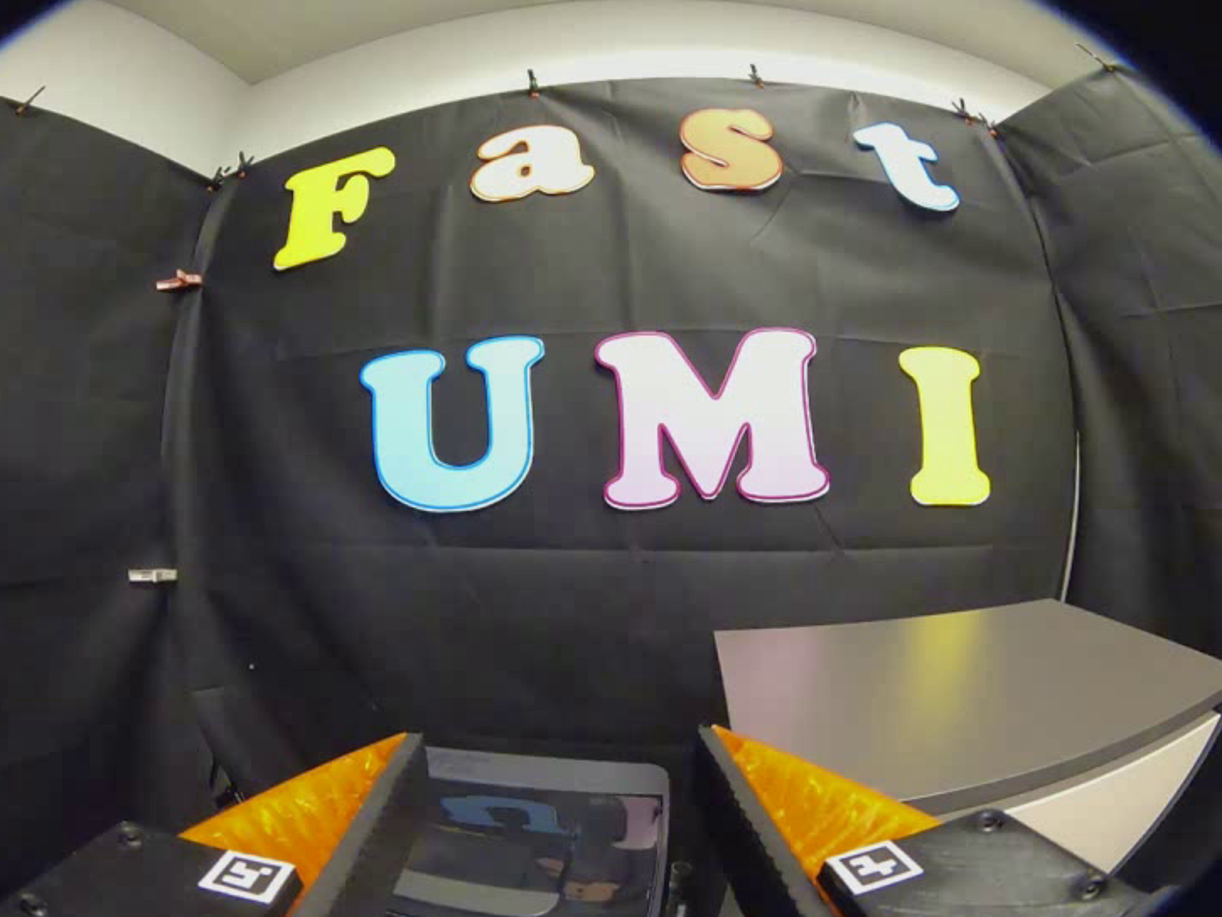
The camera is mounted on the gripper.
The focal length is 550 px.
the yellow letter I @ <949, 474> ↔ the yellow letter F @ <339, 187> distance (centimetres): 134.3
